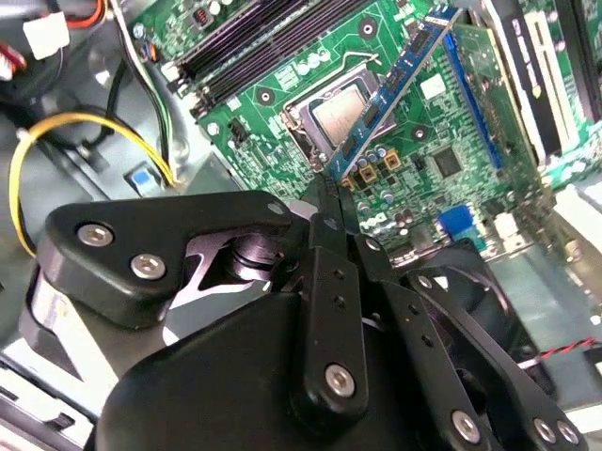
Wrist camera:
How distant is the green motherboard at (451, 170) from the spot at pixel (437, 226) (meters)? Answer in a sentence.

Measured point to point, the spot at pixel (437, 226) and the green motherboard at (451, 170) are 0.047 meters apart.

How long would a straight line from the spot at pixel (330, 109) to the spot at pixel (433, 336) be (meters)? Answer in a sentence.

The straight-line distance between the spot at pixel (330, 109) and the spot at pixel (433, 336) is 0.182 meters.

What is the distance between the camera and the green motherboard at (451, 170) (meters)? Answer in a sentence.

The green motherboard at (451, 170) lies at roughly 0.263 meters from the camera.

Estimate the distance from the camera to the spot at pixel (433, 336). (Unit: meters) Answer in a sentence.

The camera is separated from the spot at pixel (433, 336) by 0.089 meters.

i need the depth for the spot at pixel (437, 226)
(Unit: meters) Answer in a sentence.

Measured from the camera, the spot at pixel (437, 226) is 0.287 meters away.

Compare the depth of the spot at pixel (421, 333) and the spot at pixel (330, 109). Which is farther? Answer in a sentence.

In this photo, of the spot at pixel (421, 333) and the spot at pixel (330, 109), the more distant one is the spot at pixel (330, 109).

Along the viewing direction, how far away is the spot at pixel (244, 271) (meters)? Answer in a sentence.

In this image, the depth of the spot at pixel (244, 271) is roughly 0.113 meters.

